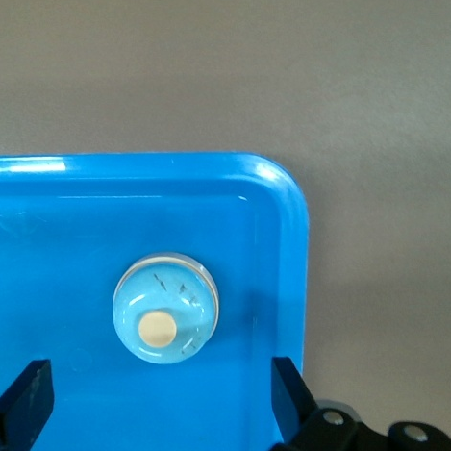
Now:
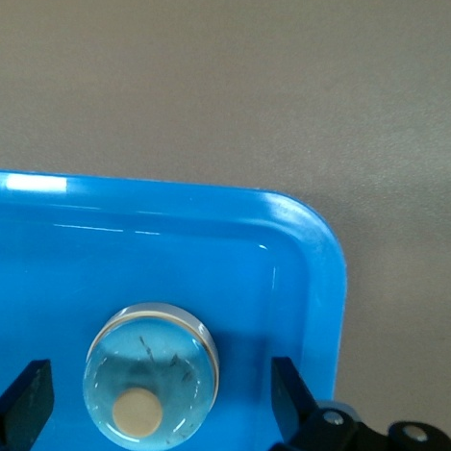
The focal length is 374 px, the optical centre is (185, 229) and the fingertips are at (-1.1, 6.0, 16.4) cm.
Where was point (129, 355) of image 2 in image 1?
[147, 289]
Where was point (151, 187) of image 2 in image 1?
[149, 157]
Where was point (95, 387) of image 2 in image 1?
[123, 315]
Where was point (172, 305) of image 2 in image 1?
[177, 252]
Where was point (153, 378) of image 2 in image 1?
[167, 303]
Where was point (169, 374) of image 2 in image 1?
[179, 299]
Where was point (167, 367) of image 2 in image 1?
[177, 294]
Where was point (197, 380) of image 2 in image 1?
[201, 302]
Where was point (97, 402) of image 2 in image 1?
[126, 325]
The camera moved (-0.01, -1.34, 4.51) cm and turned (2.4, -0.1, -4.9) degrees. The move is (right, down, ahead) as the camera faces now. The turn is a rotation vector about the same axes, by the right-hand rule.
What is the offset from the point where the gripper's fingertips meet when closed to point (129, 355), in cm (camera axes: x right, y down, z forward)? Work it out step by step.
In image 1: (147, 289)
Lens distortion: small
Without the rotation = (147, 289) rotated by (-2.4, 0.1, 4.9) degrees = (142, 302)
Disparity in y = 302 - 355 = -53 px
Pixels from centre = 302 - 229 = 73 px
Depth = (focal length × move down - pixels from centre × move ahead) / disparity = (374 × (-1.34) - 73 × 4.51) / (-53) = (-501.16 - 329.23) / (-53) = -830.39 / (-53) = 15.7 cm
Right of the camera = (x - centre x) × depth / focal length = (129 - 185) × 15.7 / 374 = -2.4 cm
Down from the camera = (y - centre y) × depth / focal length = (355 - 229) × 15.7 / 374 = 5.3 cm
From the fingertips = (right, down, depth) - fingertips = (-2.4, 5.3, 15.7) - (-1.1, 6.0, 16.4) = (-1.3, -0.7, -0.7) cm
Between the fingers? yes
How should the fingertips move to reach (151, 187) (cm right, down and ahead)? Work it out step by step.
In image 1: (149, 157)
Lens distortion: small
Without the rotation = (149, 157) rotated by (-2.4, 0.1, 4.9) degrees = (155, 170)
Disparity in y = 170 - 187 = -17 px
Pixels from centre = 170 - 229 = -59 px
Depth = (focal length × move down - pixels from centre × move ahead) / disparity = (374 × (-1.34) - (-59) × 4.51) / (-17) = (-501.16 - (-266.09)) / (-17) = -235.07 / (-17) = 13.8 cm
Right of the camera = (x - centre x) × depth / focal length = (151 - 185) × 13.8 / 374 = -1.3 cm
Down from the camera = (y - centre y) × depth / focal length = (187 - 229) × 13.8 / 374 = -1.5 cm
From the fingertips = (right, down, depth) - fingertips = (-1.3, -1.5, 13.8) - (-1.1, 6.0, 16.4) = (-0.2, -7.5, -2.6) cm
Between the fingers? no
